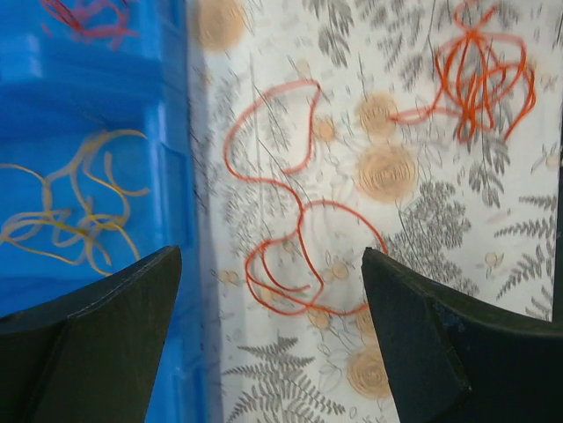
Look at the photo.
I wonder if point (233,280) is further away from the camera than point (80,338).
yep
What distance separates point (259,304) from the camera? Answer in a sentence.
Point (259,304) lies at roughly 10.6 inches from the camera.
Camera-to-point (489,59) range? Answer in a sentence.
Measured from the camera, point (489,59) is 8.9 inches away.
I'm trying to figure out if point (401,361) or point (247,242) is closer to the camera. Which? Answer in a sentence.
Out of point (401,361) and point (247,242), closest to the camera is point (401,361).
What is the Euclidean distance between point (489,59) and point (80,338)? Answer in a sentence.
The 3D distance between point (489,59) and point (80,338) comes to 10.7 inches.
Is point (190,120) at less than 30 inches from the camera?
yep
What's the straight distance from point (401,361) over to point (247,242)? Answer in a sentence.
From point (401,361) to point (247,242) it is 6.9 inches.
